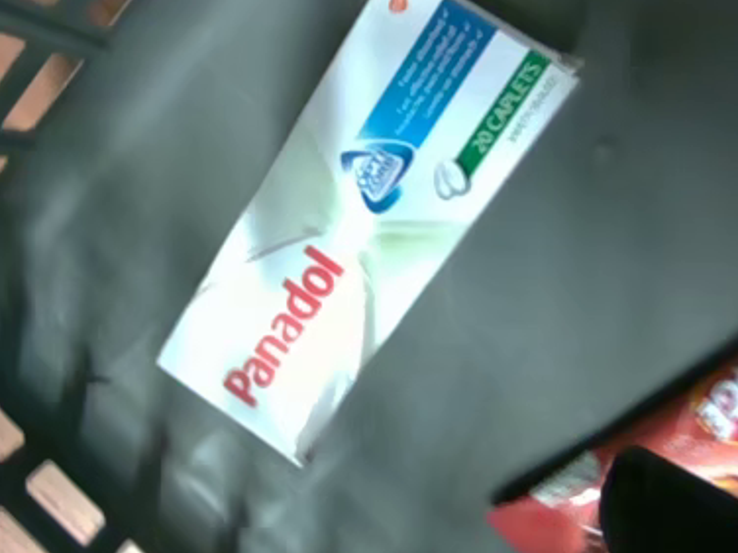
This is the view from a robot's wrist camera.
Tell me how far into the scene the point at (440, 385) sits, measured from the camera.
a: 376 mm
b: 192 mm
b: 192 mm
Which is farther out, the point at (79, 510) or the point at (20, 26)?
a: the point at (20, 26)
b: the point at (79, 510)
b: the point at (79, 510)
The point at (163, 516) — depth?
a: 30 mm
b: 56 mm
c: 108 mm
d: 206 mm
d: 206 mm
